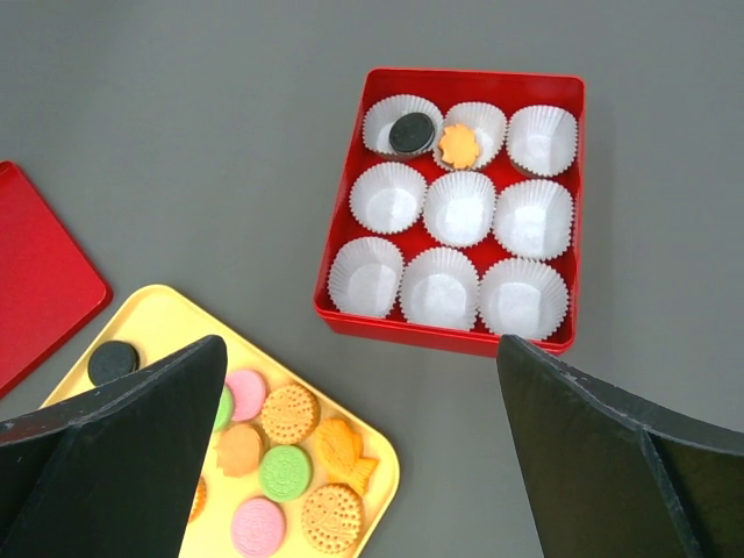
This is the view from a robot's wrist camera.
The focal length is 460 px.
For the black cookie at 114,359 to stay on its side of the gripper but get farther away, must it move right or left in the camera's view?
left
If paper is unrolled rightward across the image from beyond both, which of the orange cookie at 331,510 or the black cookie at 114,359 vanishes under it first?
the black cookie
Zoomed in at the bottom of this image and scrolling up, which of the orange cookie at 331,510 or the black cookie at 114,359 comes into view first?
the orange cookie
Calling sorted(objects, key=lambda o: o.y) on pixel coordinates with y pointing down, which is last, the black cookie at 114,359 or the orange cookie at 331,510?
the orange cookie
